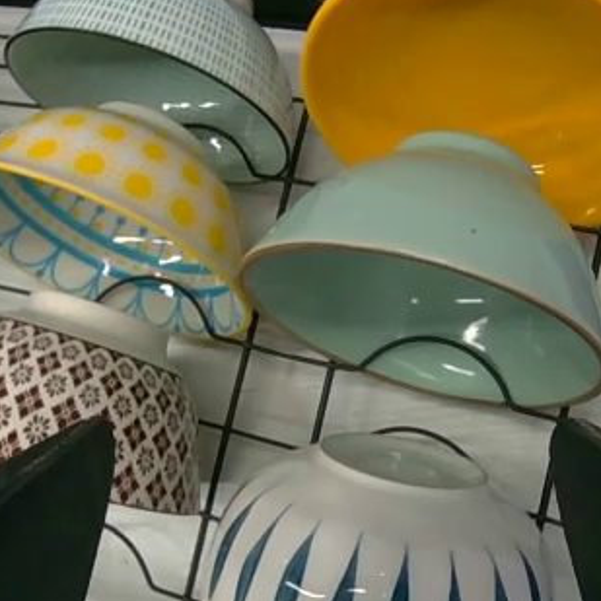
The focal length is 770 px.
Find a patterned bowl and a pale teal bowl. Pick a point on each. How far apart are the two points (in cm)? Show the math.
Patterned bowl: pixel (156, 32), depth ≈ 25.4 cm
Pale teal bowl: pixel (432, 240), depth ≈ 20.0 cm
Offset across the image ≈ 11.5 cm
Depth offset = 25.4 - 20.0 = 5.4 cm
Straight-line distance = sqrt(offset across the image^2 + depth offset^2) = sqrt(11.5^2 + 5.4^2) = 12.7 cm
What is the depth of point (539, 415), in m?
0.29
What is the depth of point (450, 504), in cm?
21.4
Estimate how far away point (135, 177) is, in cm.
24.8
